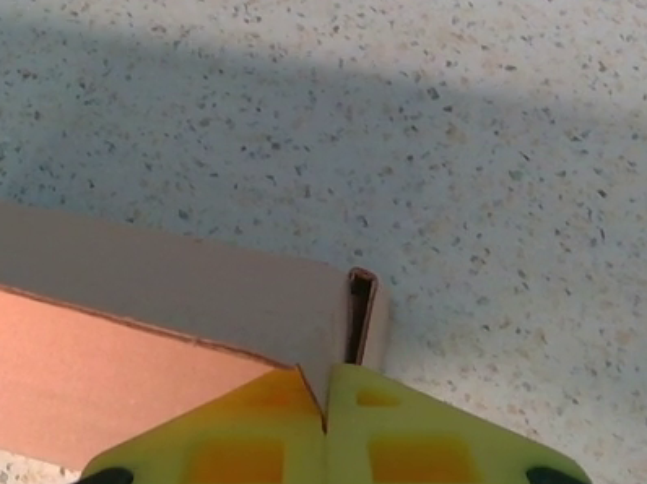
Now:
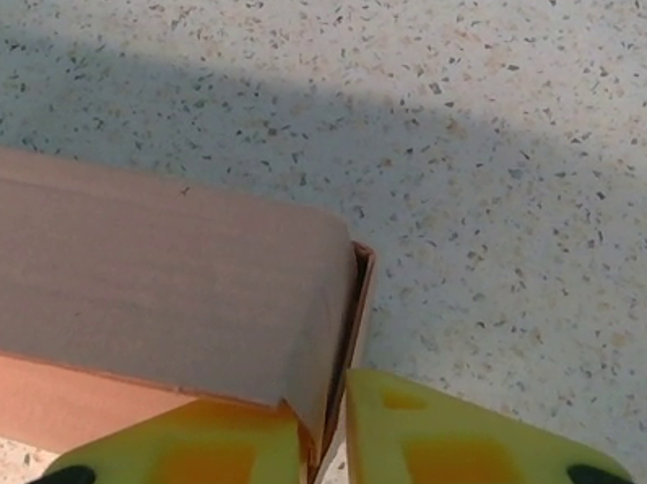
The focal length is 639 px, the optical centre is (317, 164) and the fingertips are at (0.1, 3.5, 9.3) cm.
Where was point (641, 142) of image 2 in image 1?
[642, 136]
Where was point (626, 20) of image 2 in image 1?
[624, 11]
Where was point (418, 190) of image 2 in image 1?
[420, 197]
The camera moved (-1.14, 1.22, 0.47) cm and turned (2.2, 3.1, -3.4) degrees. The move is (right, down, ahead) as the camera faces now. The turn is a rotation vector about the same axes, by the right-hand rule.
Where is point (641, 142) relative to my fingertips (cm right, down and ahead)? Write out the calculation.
Same point in image 1: (642, 136)
Lens distortion: small
Corrected for the turn = (642, 136) rotated by (-2.2, -3.1, 3.4) degrees = (600, 179)
Shift in x = 600 - 641 = -41 px
Pixels from centre = 600 - 317 = 283 px
Depth = (focal length · move right - pixels from centre · move ahead) / shift = (639 · (-1.14) - 283 · 0.47) / (-41) = (-728.46 - 133.01) / (-41) = -861.47 / (-41) = 21.0 cm
Right of the camera = (x - centre x) · depth / focal length = (641 - 317) · 21.0 / 639 = 10.6 cm
Down from the camera = (y - centre y) · depth / focal length = (142 - 164) · 21.0 / 639 = -0.7 cm
From the fingertips = (right, down, depth) - fingertips = (10.6, -0.7, 21.0) - (0.1, 3.5, 9.3) = (10.5, -4.2, 11.7) cm
Between the fingers? no
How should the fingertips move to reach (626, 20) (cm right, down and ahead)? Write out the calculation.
Same point in image 1: (624, 11)
Lens distortion: small
Corrected for the turn = (624, 11) rotated by (-2.2, -3.1, 3.4) degrees = (588, 57)
Shift in x = 588 - 626 = -38 px
Pixels from centre = 588 - 317 = 271 px
Depth = (focal length · move right - pixels from centre · move ahead) / shift = (639 · (-1.14) - 271 · 0.47) / (-38) = (-728.46 - 127.37) / (-38) = -855.83 / (-38) = 22.5 cm
Right of the camera = (x - centre x) · depth / focal length = (626 - 317) · 22.5 / 639 = 10.9 cm
Down from the camera = (y - centre y) · depth / focal length = (20 - 164) · 22.5 / 639 = -5.1 cm
From the fingertips = (right, down, depth) - fingertips = (10.9, -5.1, 22.5) - (0.1, 3.5, 9.3) = (10.8, -8.6, 13.2) cm
Between the fingers? no
